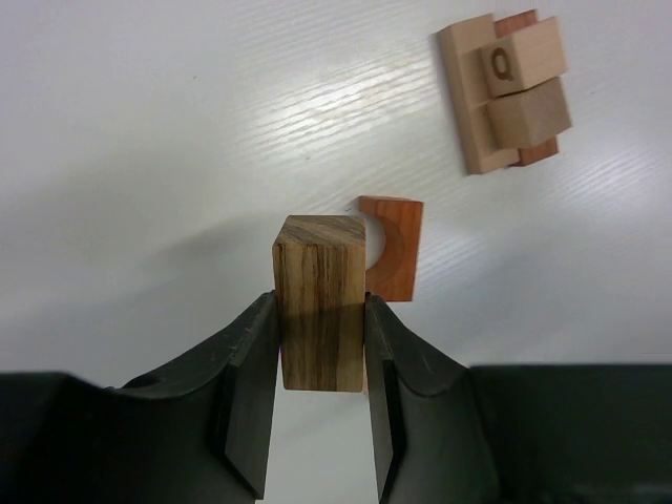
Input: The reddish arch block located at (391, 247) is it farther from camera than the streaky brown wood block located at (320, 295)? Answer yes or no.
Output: yes
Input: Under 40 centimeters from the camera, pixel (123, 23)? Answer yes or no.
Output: yes
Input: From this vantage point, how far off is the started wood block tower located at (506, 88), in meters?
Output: around 0.23 meters
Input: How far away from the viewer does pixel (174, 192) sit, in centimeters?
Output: around 22 centimeters
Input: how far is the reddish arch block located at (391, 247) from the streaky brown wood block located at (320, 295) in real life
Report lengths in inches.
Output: around 5 inches
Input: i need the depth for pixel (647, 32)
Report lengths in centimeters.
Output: around 29 centimeters
